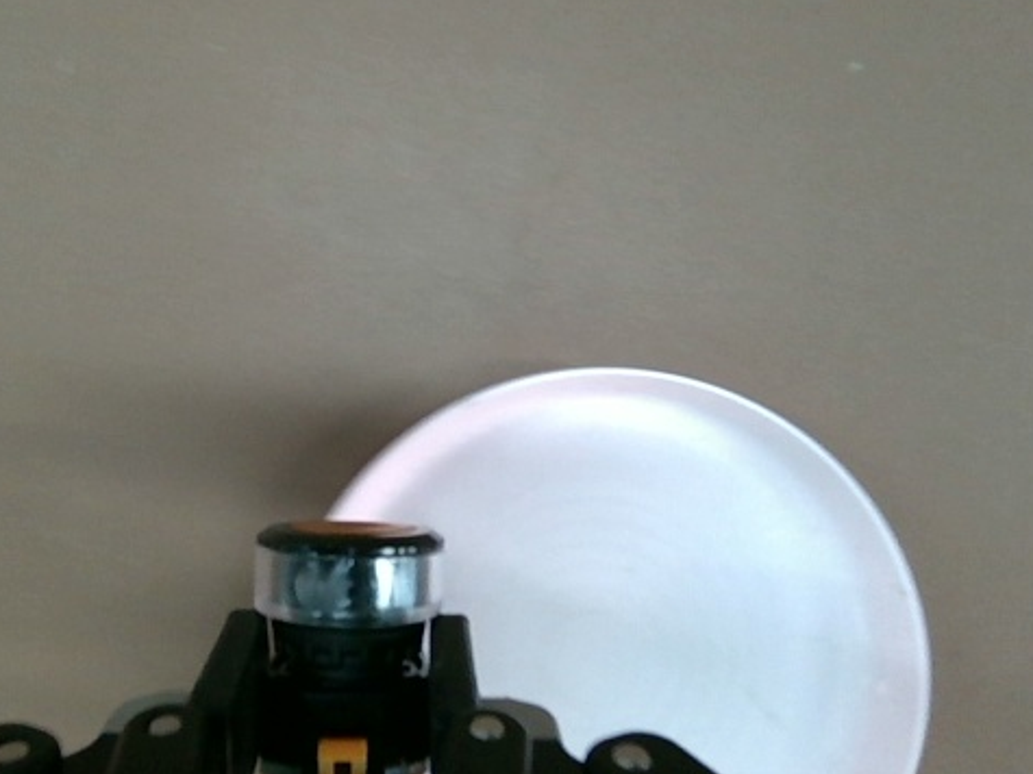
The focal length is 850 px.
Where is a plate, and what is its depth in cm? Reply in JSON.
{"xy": [670, 568], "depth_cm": 25.2}
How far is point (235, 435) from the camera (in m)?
0.27
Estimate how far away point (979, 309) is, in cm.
25.1
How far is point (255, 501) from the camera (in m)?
0.27
